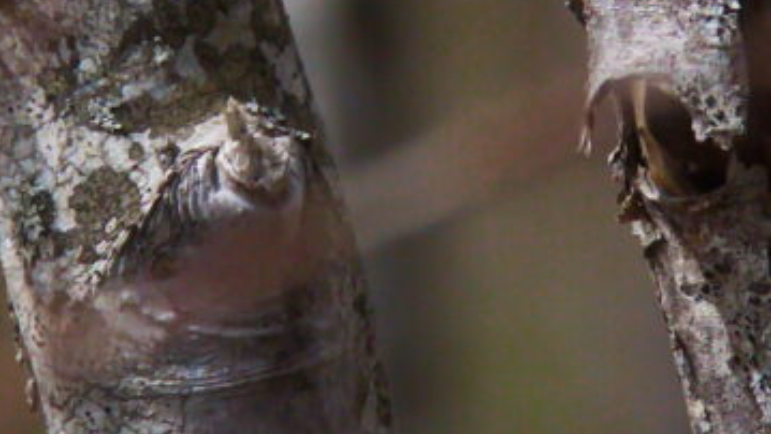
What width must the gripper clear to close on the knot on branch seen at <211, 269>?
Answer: 3.3 cm
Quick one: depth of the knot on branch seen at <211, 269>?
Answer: 46.6 cm
